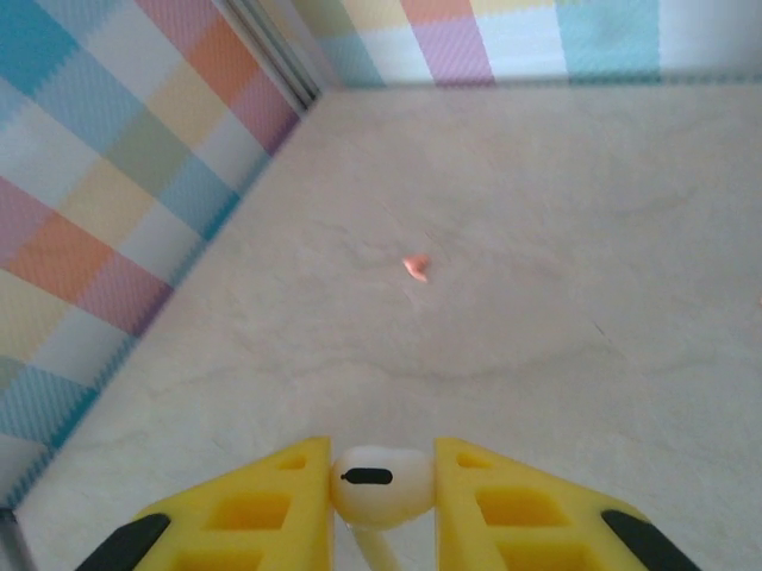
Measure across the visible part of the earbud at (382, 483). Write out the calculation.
Physical size ~ 1.4 cm
Endpoints: (382, 447), (382, 529)
Size in the image = 529 - 447 = 82 px
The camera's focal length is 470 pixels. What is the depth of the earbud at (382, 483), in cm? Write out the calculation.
Depth = focal length * physical size / size in the image = 470 * 1.4 / 82 = 8.0 cm
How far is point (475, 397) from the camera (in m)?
0.360
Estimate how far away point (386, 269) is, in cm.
47.4
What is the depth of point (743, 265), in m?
0.318
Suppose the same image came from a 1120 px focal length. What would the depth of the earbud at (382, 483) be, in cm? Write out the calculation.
Depth = focal length * physical size / size in the image = 1120 * 1.4 / 82 = 19.1 cm
